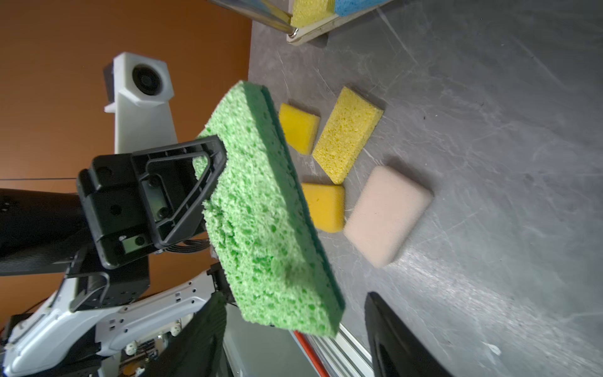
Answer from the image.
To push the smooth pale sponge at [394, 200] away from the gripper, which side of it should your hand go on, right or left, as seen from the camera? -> Left
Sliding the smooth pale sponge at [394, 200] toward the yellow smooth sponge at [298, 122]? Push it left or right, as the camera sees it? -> Left
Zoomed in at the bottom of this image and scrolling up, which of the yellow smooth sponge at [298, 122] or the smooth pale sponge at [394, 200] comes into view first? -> The smooth pale sponge
